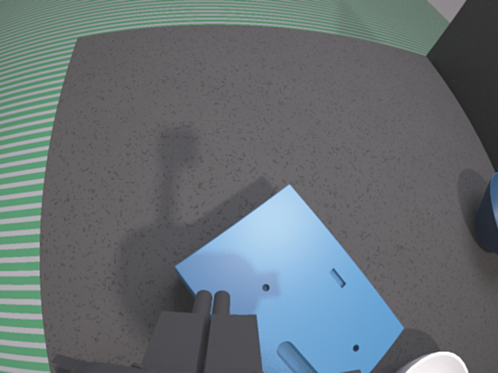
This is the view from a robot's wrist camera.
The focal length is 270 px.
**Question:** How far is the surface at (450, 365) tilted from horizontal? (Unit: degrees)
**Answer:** 69

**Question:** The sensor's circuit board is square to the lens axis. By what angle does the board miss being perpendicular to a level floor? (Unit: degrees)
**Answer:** 62

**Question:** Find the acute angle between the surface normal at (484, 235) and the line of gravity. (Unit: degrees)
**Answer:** 53

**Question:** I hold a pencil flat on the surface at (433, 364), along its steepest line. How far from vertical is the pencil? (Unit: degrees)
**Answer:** 36

